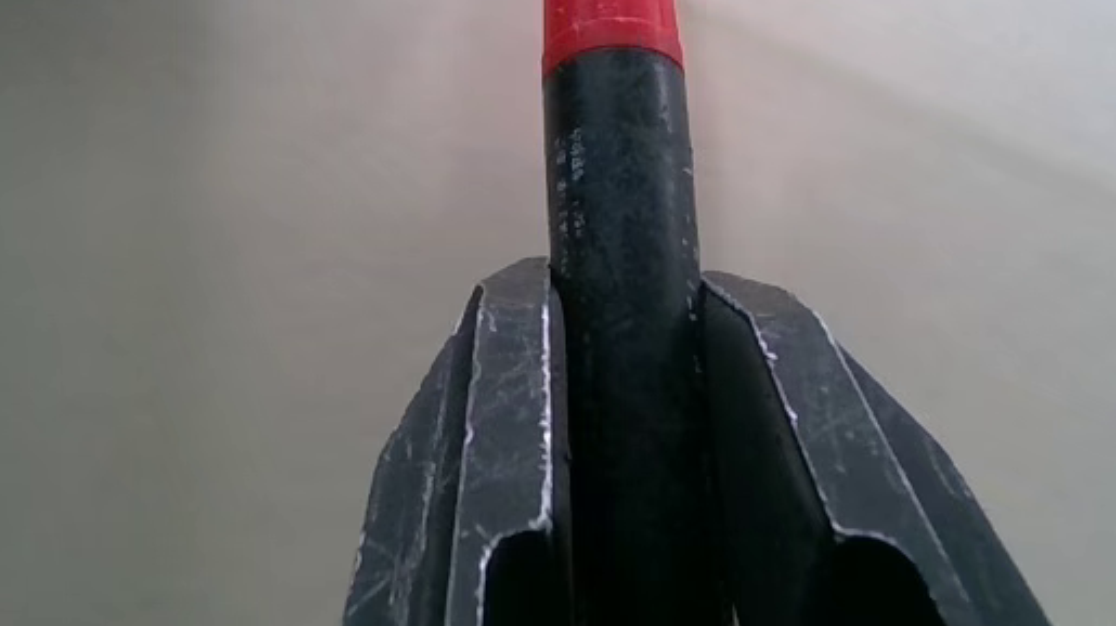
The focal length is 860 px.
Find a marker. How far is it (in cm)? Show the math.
Position in the image: (618, 154)
Edge pixels: (560, 292), (699, 280)
Apparent span = √((699 − 560)² + (292 − 280)²) = 140 px
Real span ≈ 1.4 cm
Distance from the camera = focal length × real span ÷ apparent span = 860 × 1.4 ÷ 140 = 8.6 cm
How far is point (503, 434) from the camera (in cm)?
6.3
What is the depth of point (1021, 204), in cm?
12.3
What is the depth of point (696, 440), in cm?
8.0
